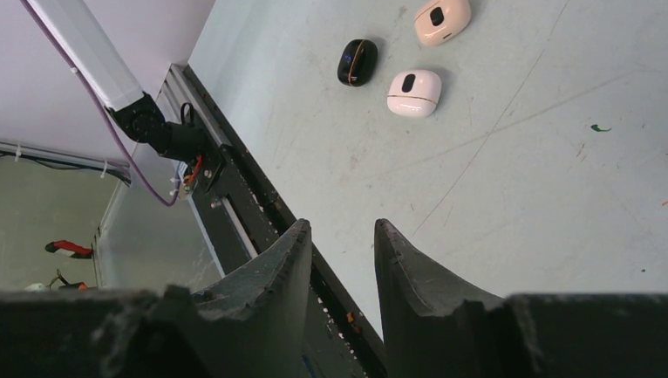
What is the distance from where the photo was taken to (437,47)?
363 mm

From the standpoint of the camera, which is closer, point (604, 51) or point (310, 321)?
point (604, 51)

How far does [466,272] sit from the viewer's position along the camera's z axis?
1.003ft

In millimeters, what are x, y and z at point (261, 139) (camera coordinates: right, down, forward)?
(-107, -73, 554)

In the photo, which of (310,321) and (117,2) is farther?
(117,2)

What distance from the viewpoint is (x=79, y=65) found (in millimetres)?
506

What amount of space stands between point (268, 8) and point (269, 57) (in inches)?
3.74

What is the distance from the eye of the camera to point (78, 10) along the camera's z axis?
486 mm

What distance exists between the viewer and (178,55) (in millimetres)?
864

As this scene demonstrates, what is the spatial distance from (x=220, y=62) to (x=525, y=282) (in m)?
0.63

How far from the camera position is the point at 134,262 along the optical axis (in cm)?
81.1

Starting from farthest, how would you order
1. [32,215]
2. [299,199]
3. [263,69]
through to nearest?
[32,215] → [263,69] → [299,199]

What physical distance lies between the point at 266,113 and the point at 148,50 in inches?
17.86

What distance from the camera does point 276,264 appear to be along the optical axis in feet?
0.32

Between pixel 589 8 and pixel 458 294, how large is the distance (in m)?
0.30

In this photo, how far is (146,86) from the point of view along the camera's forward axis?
0.87 metres

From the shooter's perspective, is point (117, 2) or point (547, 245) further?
point (117, 2)

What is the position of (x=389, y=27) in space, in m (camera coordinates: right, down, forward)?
(0.062, -0.179, 0.411)

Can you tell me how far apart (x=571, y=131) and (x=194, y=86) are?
0.71 m

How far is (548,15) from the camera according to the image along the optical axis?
11.53 inches

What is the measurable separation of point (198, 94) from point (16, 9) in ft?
1.11

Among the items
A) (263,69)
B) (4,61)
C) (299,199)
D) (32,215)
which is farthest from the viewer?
(32,215)

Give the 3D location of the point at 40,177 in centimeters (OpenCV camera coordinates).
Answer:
(-82.0, -3.2, 105.8)
